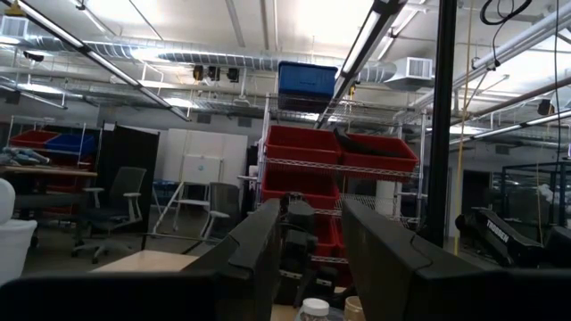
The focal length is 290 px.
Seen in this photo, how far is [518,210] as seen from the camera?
4672 millimetres

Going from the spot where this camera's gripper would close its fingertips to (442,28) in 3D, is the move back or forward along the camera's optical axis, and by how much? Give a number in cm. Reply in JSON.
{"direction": "forward", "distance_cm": 69.9}

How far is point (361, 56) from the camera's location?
2.39m

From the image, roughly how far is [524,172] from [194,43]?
5.47 m

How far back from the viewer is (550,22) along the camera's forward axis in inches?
88.94

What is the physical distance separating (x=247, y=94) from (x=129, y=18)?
165.5cm

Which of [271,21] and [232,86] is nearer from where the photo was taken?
[271,21]

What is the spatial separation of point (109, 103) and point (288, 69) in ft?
13.79

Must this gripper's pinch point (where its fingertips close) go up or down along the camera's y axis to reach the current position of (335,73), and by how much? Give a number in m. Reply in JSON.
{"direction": "up", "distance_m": 0.632}

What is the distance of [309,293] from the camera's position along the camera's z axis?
0.59 metres

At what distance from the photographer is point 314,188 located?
223.2 cm

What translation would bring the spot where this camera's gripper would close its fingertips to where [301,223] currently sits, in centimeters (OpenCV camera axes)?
(1.9, 11.4, 53.3)

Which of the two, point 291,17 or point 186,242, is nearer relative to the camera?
point 291,17

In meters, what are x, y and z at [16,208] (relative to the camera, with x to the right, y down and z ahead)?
(-2.522, 0.418, 2.659)

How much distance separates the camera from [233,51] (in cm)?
337.6

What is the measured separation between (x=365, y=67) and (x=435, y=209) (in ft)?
9.51

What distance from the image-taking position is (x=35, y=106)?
4.72 metres

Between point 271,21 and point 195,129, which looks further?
point 195,129

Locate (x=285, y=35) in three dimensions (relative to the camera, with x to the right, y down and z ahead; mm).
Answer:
(-31, -1470, 3305)

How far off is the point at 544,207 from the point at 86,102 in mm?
7709

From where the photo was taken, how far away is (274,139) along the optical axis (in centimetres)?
216.9

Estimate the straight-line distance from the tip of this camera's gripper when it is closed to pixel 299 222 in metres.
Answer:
0.55

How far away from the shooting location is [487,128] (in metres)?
4.72

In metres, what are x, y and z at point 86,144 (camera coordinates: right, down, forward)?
(-2.761, -0.253, 3.936)

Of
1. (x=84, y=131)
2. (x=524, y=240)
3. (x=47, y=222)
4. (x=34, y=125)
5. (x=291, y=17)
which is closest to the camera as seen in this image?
(x=524, y=240)

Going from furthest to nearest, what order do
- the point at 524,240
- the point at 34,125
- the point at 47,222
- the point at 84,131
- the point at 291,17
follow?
the point at 34,125 → the point at 84,131 → the point at 47,222 → the point at 291,17 → the point at 524,240

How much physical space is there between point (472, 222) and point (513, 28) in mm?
2894
